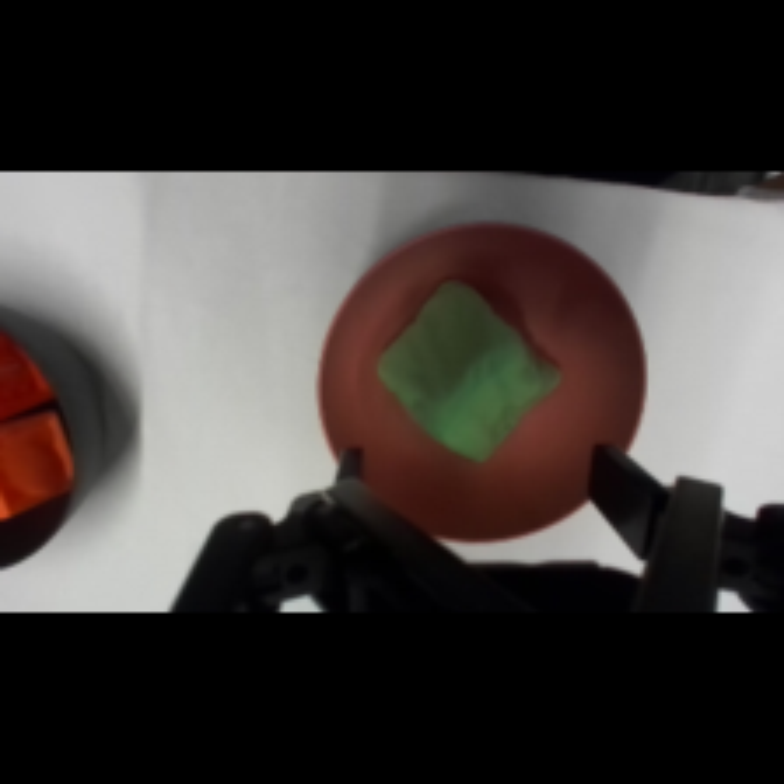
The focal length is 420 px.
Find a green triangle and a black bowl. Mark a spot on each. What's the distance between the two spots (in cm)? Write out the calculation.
Green triangle: pixel (467, 393), depth ~ 24.0 cm
Black bowl: pixel (78, 428), depth ~ 24.6 cm
Difference across the image ~ 22.6 cm
Depth difference = 24.6 - 24.0 = 0.6 cm
Straight-line distance = sqrt(difference across the image**2 + depth difference**2) = sqrt(22.6**2 + 0.6**2) = 22.6 cm
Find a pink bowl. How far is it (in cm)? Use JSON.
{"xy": [596, 334], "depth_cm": 24.3}
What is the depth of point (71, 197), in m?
0.268
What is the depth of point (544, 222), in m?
0.264
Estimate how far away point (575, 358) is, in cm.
26.3
